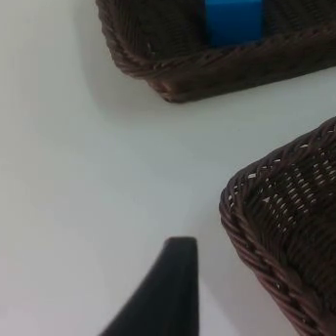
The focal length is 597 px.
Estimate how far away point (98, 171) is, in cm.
48.9
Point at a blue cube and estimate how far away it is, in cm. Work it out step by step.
Position in the image: (233, 4)
Edges: (205, 7), (263, 4)
Span in pixels = sqrt((263 - 205)**2 + (7 - 4)**2) = 58 px
Real span ~ 5.0 cm
Distance from the camera = focal length * real span / span in pixels = 597 * 5.0 / 58 = 51.5 cm
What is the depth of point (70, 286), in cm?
42.5
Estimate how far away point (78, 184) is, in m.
0.48
